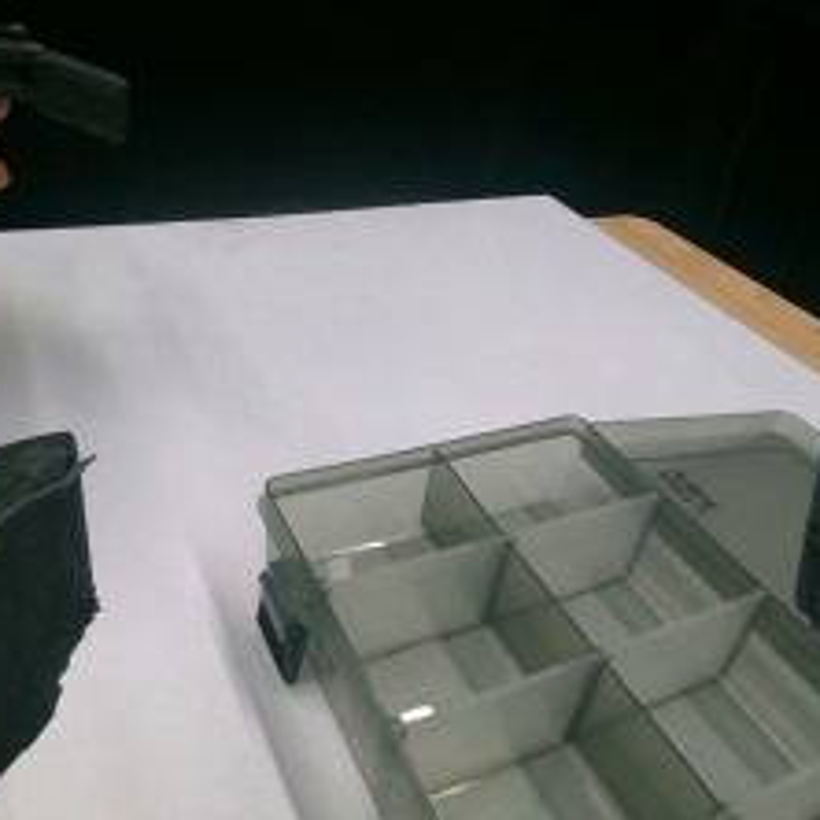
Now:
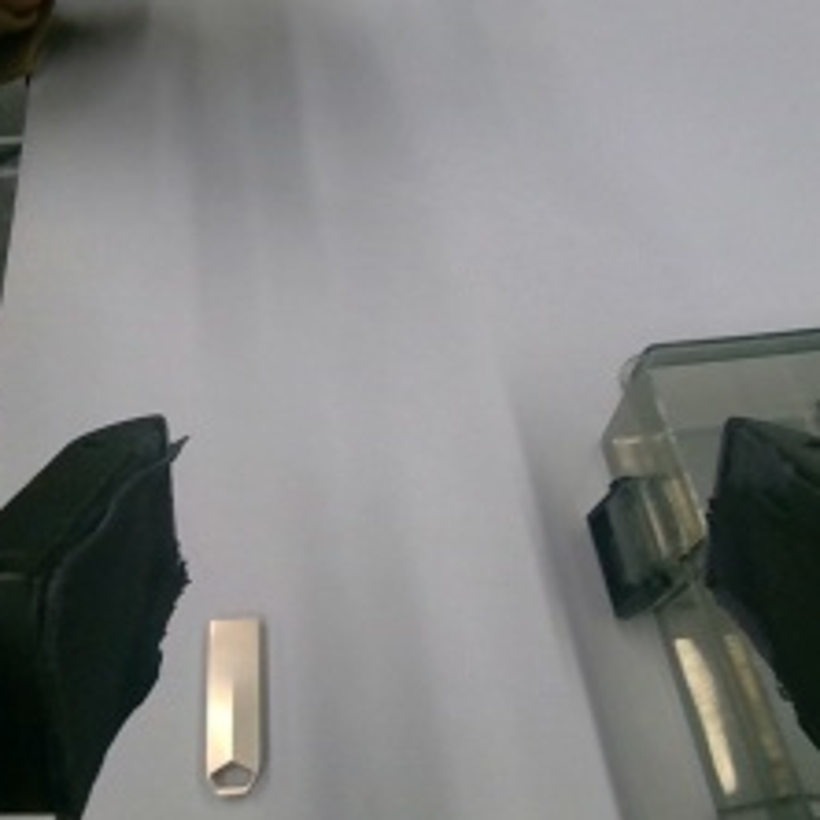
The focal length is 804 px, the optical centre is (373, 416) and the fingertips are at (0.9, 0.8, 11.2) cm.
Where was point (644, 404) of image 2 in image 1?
[277, 525]
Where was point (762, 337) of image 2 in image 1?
[350, 465]
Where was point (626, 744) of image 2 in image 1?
[303, 774]
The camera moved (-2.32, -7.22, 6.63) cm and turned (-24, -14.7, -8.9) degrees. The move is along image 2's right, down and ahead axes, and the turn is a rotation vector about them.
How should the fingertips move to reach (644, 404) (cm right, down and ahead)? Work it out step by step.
Match in image 1: (277, 525)
Lens distortion: small
With the camera's turn undone = (277, 525) rotated by (24, 14.7, 8.9) degrees = (498, 180)
Parallax in y = 180 − 404 = -224 px
Pixels from centre = 180 − 416 = -236 px
Depth = (focal length × move down − pixels from centre × move ahead) / parallax = (804 × (-7.22) − (-236) × 6.63) / (-224) = (-5804.88 − (-1564.68)) / (-224) = -4240.2 / (-224) = 18.9 cm
Right of the camera = (x − centre x) × depth / focal length = (644 − 373) × 18.9 / 804 = 6.4 cm
Down from the camera = (y − centre y) × depth / focal length = (404 − 416) × 18.9 / 804 = -0.3 cm
From the fingertips = (right, down, depth) − fingertips = (6.4, -0.3, 18.9) − (0.9, 0.8, 11.2) = (5.5, -1.1, 7.7) cm
Is that point where the fingertips would close? no
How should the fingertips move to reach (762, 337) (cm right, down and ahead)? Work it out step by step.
Match in image 1: (350, 465)
Lens distortion: small
With the camera's turn undone = (350, 465) rotated by (24, 14.7, 8.9) degrees = (588, 124)
Parallax in y = 124 − 337 = -213 px
Pixels from centre = 124 − 416 = -292 px
Depth = (focal length × move down − pixels from centre × move ahead) / parallax = (804 × (-7.22) − (-292) × 6.63) / (-213) = (-5804.88 − (-1935.96)) / (-213) = -3868.92 / (-213) = 18.2 cm
Right of the camera = (x − centre x) × depth / focal length = (762 − 373) × 18.2 / 804 = 8.8 cm
Down from the camera = (y − centre y) × depth / focal length = (337 − 416) × 18.2 / 804 = -1.8 cm
From the fingertips = (right, down, depth) − fingertips = (8.8, -1.8, 18.2) − (0.9, 0.8, 11.2) = (7.9, -2.6, 7.0) cm
Is that point where the fingertips would close? no
